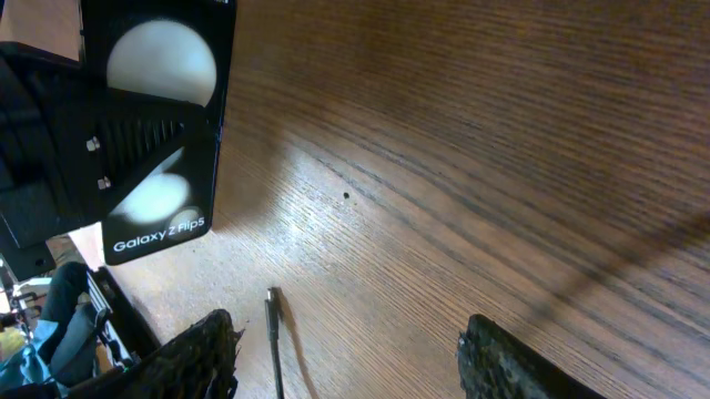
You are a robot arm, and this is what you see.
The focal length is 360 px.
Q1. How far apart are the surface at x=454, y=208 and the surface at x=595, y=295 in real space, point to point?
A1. approx 0.052 meters

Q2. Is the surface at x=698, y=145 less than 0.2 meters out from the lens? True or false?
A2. true

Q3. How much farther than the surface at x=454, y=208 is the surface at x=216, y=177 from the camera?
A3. 0.112 meters.

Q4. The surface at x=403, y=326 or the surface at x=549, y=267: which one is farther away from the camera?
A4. The surface at x=403, y=326 lies farther out.

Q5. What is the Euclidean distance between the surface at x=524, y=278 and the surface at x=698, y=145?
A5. Somewhere around 0.060 meters.

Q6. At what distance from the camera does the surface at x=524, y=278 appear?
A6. The camera is 0.123 meters from the surface at x=524, y=278.

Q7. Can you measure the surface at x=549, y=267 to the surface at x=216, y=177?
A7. Roughly 0.208 meters.

